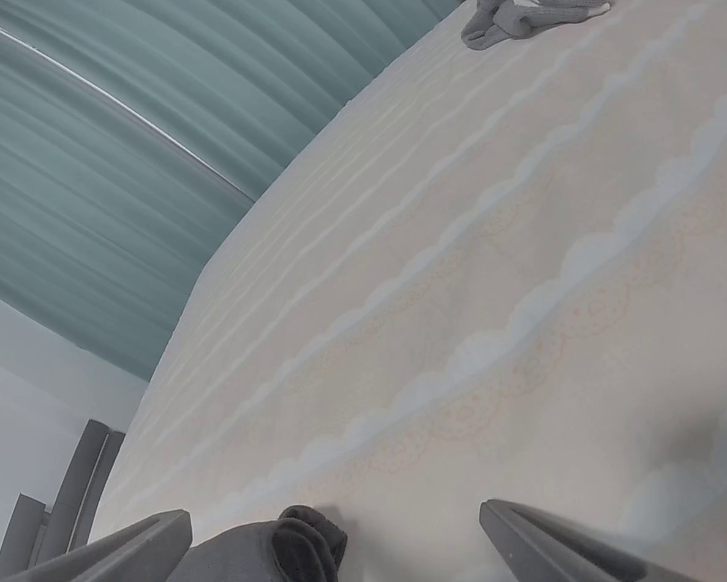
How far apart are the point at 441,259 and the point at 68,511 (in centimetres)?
220.0

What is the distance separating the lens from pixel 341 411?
147mm

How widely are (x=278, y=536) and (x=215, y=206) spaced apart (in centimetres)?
164.5

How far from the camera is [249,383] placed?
23.9 cm

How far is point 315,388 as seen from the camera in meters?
0.173

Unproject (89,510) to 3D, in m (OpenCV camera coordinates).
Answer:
(-1.560, 1.174, 1.111)

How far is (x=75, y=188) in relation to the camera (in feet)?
4.084

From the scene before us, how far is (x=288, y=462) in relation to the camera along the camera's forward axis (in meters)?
0.149

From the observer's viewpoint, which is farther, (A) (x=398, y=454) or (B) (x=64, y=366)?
(B) (x=64, y=366)

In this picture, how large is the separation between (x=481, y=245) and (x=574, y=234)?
0.044 metres

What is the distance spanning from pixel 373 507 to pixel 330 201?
33.7cm

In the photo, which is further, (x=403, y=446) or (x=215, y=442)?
(x=215, y=442)

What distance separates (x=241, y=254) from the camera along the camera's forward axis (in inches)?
25.36

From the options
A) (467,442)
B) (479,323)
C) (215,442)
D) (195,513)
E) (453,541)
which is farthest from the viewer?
(215,442)

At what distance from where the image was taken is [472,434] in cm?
9.7

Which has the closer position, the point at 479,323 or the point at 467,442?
the point at 467,442

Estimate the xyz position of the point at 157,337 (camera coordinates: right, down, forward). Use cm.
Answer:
(-135.7, 26.2, 182.7)

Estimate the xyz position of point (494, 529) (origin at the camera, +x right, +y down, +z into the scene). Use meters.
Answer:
(0.038, 0.062, 0.068)

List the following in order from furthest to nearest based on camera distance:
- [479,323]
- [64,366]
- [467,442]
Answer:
[64,366] > [479,323] > [467,442]

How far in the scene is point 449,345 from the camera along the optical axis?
128 millimetres

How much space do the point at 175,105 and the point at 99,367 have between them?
178.2cm

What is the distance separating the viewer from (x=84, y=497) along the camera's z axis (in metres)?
1.142

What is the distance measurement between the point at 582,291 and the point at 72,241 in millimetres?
2141
